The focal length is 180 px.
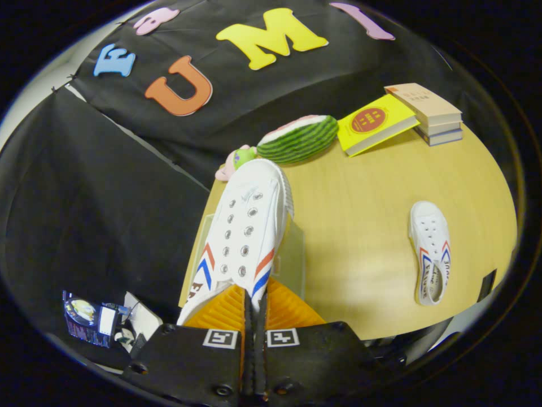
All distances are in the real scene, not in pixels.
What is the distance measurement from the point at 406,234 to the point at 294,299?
362mm

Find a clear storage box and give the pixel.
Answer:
[292,257]

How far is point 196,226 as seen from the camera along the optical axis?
43.81 inches

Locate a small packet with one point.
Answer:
(88, 319)

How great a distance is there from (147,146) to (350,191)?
103.1 centimetres

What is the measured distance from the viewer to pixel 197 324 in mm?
72

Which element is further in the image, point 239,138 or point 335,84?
point 239,138

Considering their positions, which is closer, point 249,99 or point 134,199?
point 249,99

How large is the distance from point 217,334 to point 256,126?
0.835m

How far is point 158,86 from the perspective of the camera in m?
0.507

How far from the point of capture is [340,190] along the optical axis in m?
0.487

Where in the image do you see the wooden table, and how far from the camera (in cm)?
[368, 226], 38.5 cm

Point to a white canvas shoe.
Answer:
[247, 226]

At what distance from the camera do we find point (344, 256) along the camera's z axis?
0.375 metres

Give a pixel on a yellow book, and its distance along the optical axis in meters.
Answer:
(374, 122), 0.431 meters

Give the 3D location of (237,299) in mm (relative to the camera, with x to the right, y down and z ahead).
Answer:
(-21, 75, 106)

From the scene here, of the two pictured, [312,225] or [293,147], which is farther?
[293,147]

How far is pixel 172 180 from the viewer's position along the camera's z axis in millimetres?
973

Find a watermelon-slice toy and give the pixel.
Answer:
(297, 139)

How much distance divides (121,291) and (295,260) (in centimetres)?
108.5

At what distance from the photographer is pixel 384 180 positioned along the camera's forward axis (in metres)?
0.424

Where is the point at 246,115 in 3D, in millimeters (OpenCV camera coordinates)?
(-98, -438, 699)

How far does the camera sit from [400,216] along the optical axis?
0.350 m
